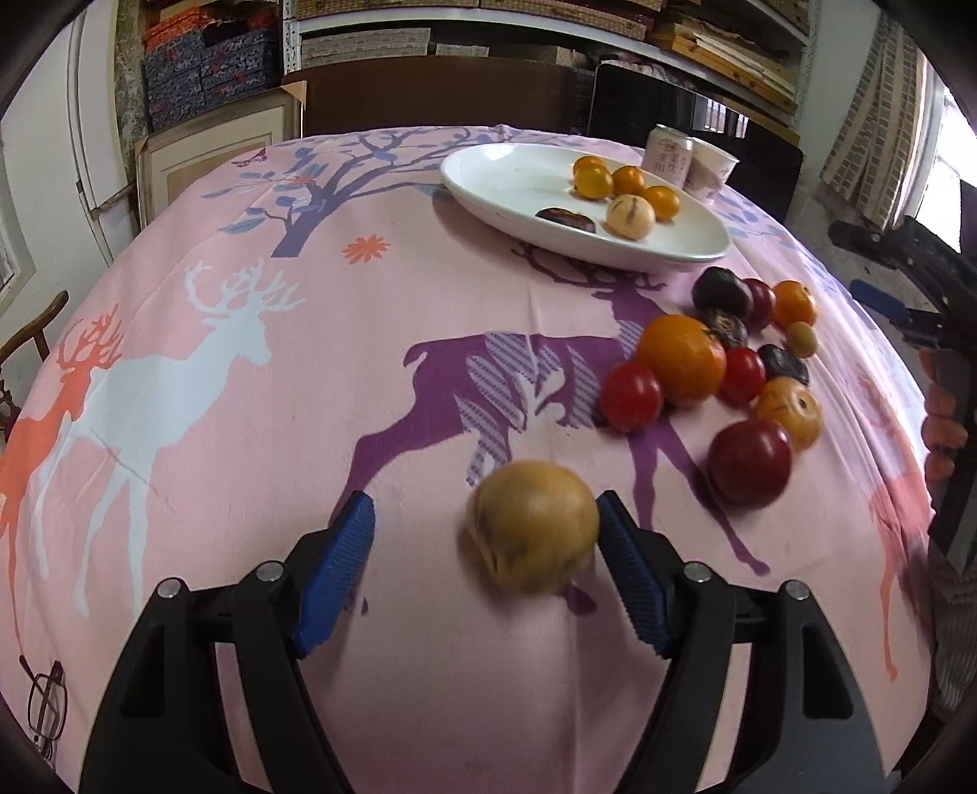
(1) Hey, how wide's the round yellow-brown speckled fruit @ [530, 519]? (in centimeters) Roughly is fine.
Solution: I'd say 3 centimeters.
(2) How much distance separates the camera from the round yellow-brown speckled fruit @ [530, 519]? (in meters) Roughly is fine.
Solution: Estimated at 0.09 meters.
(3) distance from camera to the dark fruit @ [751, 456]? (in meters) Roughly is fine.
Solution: Roughly 0.12 meters.
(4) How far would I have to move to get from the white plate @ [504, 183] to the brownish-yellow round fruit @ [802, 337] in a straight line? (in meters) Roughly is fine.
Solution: About 0.29 meters apart.
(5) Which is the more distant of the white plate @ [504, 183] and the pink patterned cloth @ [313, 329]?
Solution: I'd go with the white plate.
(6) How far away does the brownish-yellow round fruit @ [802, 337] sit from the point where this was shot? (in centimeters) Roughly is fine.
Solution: Looks like 20 centimeters.
